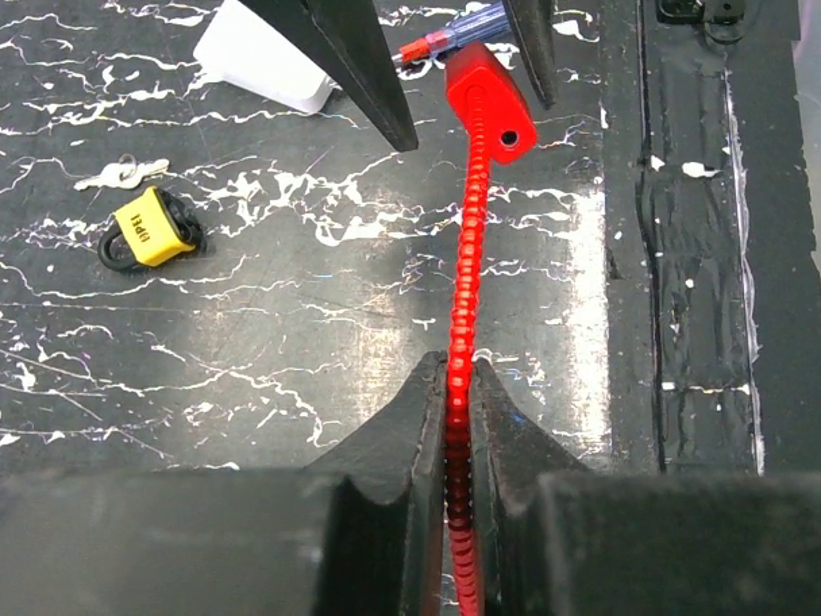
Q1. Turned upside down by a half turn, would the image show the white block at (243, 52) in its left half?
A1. no

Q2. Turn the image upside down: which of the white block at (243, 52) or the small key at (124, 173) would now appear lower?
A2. the white block

